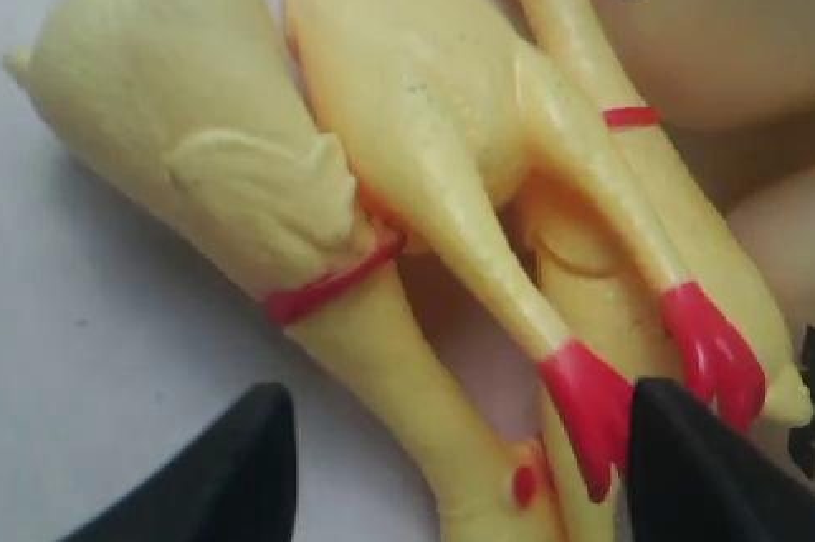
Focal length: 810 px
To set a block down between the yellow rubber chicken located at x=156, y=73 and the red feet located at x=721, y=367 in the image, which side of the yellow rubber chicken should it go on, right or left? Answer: right
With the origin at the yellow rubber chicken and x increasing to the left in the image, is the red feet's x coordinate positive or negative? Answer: negative
